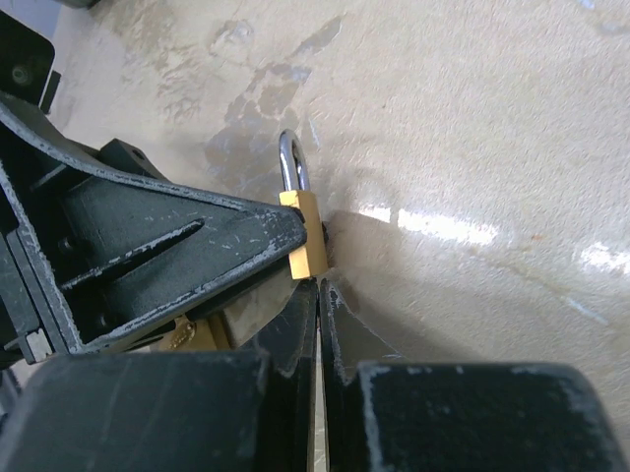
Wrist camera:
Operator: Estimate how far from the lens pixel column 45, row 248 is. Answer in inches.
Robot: It's about 4.9 in away.
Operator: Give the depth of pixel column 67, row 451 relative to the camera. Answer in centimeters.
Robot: Maybe 2.9 cm.
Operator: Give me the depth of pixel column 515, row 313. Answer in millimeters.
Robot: It's roughly 122 mm from the lens.
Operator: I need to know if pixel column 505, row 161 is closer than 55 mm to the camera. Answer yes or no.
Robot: No
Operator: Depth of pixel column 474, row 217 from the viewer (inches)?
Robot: 5.3 in, roughly.
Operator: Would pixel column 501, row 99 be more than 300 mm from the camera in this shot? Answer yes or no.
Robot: No
